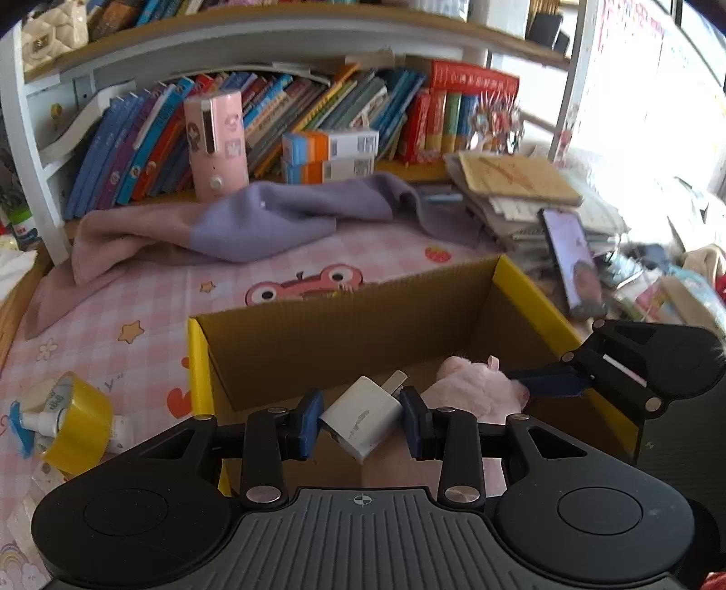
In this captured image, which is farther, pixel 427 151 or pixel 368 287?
pixel 427 151

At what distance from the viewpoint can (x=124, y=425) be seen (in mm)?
216

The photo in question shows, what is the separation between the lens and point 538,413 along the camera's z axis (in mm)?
243

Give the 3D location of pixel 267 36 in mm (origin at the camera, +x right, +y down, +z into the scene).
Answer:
(-177, -498, 442)

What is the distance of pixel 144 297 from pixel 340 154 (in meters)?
0.348

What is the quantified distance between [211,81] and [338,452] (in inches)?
20.38

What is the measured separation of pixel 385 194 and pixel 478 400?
15.85 inches

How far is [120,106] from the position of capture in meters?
0.344

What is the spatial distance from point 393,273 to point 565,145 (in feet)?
1.633

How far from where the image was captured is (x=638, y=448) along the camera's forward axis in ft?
0.285

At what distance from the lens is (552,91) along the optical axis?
60.0 cm

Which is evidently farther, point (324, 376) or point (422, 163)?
point (422, 163)

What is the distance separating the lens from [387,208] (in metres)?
0.481

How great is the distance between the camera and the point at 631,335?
0.436 feet

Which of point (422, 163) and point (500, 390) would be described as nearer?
point (500, 390)

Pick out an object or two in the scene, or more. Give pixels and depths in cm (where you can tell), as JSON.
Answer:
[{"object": "box", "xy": [345, 331], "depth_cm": 24.4}, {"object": "pink checked mat", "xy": [150, 290], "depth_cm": 36.7}, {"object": "small white bottle", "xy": [43, 419]}]

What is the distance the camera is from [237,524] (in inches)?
2.01

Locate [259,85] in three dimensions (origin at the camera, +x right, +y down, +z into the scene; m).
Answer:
(-0.160, -0.343, 0.409)
